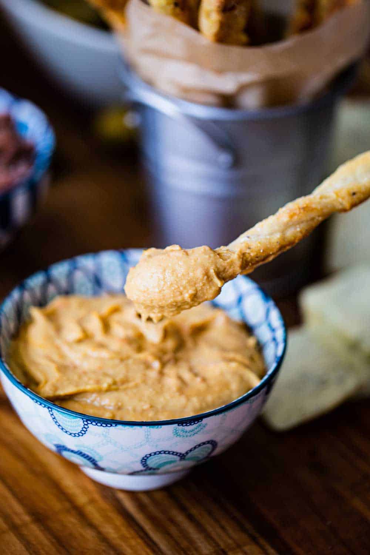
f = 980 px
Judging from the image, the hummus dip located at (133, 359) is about 106 millimeters long.
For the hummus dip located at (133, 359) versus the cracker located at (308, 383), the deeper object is the cracker.
